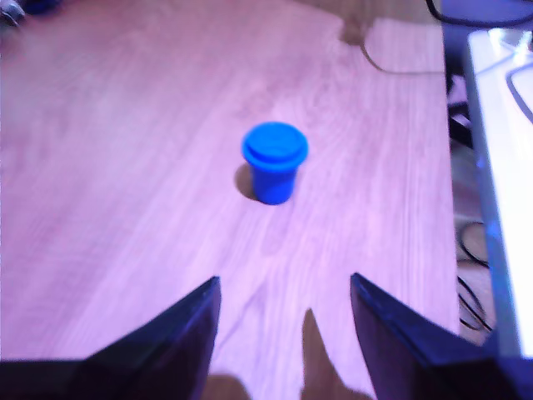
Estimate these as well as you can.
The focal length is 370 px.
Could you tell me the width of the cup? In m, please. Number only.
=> 0.032
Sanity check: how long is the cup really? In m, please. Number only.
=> 0.046
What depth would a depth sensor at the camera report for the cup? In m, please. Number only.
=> 0.200
